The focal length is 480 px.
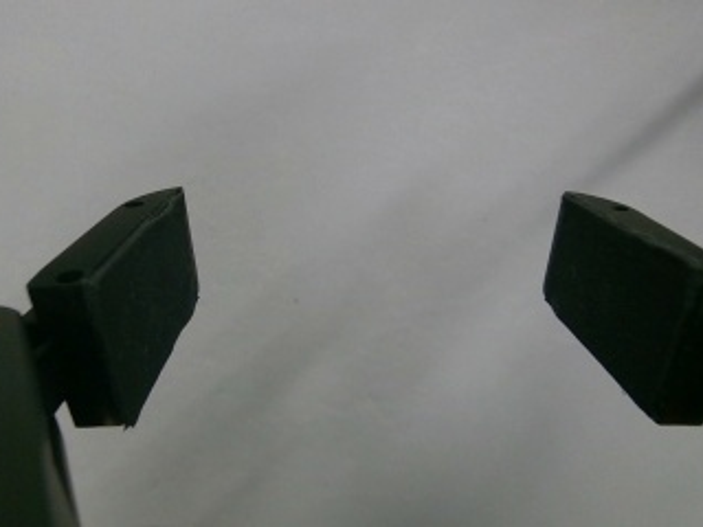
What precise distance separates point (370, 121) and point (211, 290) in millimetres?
87

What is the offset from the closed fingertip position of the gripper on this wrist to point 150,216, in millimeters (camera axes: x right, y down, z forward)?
(-40, -4, -21)

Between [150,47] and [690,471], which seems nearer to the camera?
[690,471]

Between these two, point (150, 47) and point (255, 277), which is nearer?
point (255, 277)

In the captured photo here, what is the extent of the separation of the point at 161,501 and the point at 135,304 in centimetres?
8.6

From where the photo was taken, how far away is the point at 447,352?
0.508ft

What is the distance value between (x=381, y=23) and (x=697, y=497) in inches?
8.00

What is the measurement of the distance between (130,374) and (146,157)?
0.119 metres

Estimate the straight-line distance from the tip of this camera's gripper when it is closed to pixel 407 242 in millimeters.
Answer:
62

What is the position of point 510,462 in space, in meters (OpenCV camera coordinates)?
(0.048, 0.060, 0.144)

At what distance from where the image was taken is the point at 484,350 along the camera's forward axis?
156mm

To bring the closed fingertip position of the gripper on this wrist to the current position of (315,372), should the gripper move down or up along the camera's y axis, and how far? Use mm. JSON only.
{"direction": "down", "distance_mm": 39}

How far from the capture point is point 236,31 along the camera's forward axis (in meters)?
0.196

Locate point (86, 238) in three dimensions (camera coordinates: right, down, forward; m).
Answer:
(-0.044, -0.004, 0.079)

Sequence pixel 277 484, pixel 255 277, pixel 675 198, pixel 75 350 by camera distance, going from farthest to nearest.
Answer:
pixel 675 198 → pixel 255 277 → pixel 277 484 → pixel 75 350

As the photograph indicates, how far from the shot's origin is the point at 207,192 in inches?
6.69

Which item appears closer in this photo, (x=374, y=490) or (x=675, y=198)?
(x=374, y=490)

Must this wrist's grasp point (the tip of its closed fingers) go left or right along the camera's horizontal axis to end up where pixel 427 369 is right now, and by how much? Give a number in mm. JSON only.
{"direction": "right", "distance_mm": 21}

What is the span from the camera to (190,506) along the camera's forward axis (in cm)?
13.5

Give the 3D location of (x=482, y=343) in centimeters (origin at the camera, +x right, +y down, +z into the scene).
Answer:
(4.3, 2.6, 15.6)

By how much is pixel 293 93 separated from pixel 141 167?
6.4cm

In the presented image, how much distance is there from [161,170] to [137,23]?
72 millimetres

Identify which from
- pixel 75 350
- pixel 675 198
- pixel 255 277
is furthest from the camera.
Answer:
pixel 675 198

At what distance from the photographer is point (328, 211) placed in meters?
0.170

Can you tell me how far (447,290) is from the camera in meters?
0.162

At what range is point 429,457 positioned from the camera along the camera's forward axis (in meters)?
0.143

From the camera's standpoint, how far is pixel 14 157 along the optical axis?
171 millimetres
